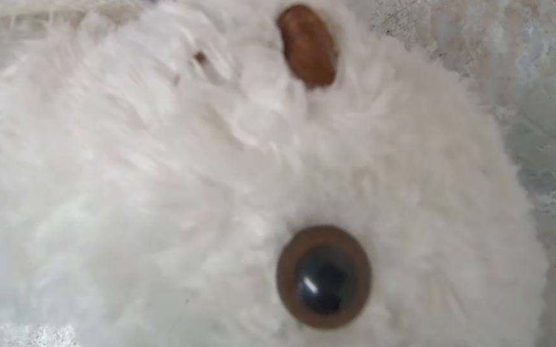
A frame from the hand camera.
| the point at (215, 123) vs the point at (503, 119) nearer | the point at (215, 123) |
| the point at (368, 6) ↔ the point at (200, 107) distance | 14.2 cm |
| depth margin the point at (553, 105) over the point at (200, 107) | 11.7 cm |
| which nearer the point at (549, 57) vs the point at (13, 159) | the point at (13, 159) |
